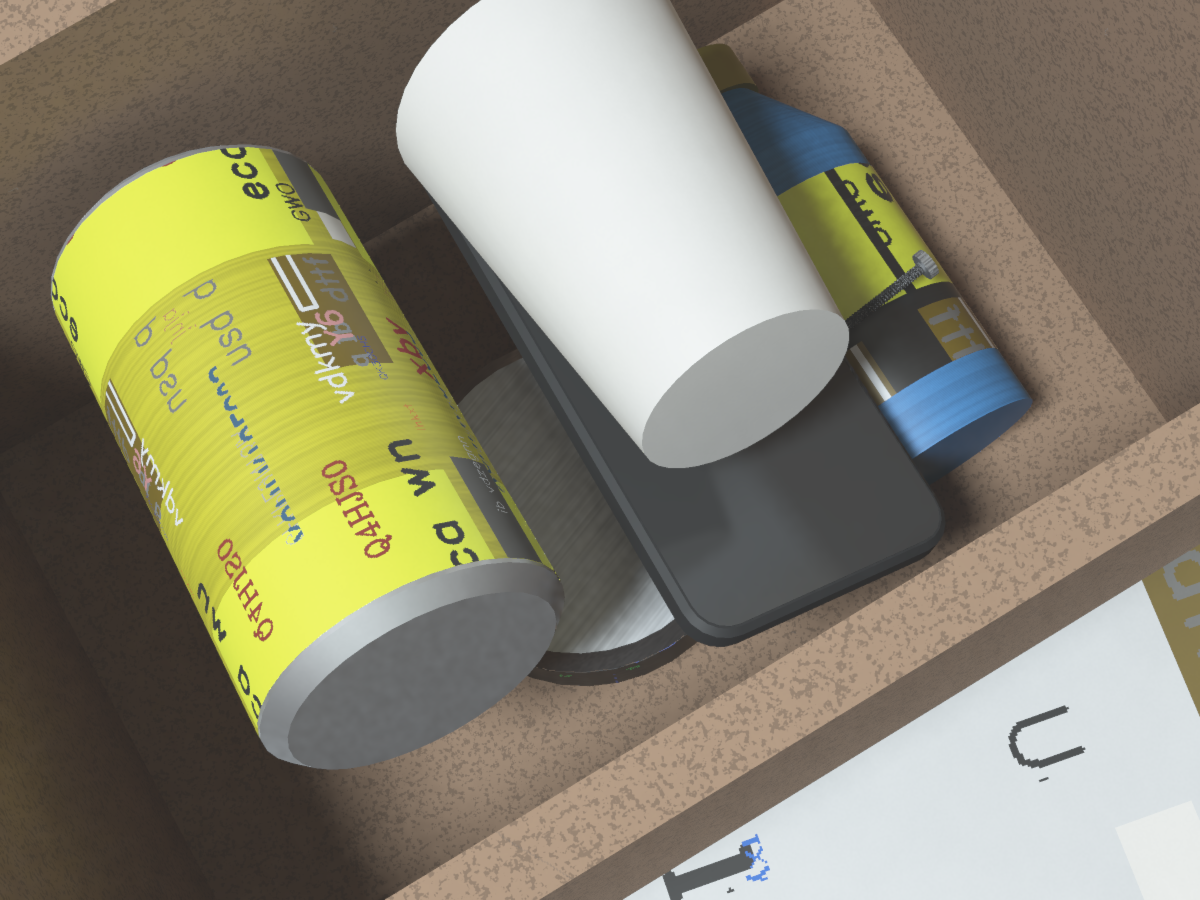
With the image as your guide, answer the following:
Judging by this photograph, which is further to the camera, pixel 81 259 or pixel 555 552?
pixel 555 552

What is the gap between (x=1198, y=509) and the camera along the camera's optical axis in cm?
38.0

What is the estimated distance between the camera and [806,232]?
1.567 ft

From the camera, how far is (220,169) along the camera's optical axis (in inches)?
16.24

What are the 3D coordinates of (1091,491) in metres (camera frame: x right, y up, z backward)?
(0.086, -0.007, -0.345)

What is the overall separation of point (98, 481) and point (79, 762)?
104mm

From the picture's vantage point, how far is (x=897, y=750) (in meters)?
0.504

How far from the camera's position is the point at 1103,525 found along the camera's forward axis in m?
0.343

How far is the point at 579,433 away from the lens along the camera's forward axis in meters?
0.436

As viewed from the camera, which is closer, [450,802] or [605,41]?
[605,41]

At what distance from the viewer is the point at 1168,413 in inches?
20.19

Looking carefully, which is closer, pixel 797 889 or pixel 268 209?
pixel 268 209

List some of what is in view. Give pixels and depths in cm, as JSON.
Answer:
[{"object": "bolt", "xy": [898, 285], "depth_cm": 47.0}, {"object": "can", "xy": [302, 458], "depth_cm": 37.6}]

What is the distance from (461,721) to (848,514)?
0.098 meters

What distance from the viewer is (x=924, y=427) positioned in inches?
18.29

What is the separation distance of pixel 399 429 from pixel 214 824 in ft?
0.556

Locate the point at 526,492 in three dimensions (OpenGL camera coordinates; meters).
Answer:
(-0.018, -0.010, -0.486)

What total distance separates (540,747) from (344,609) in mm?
156
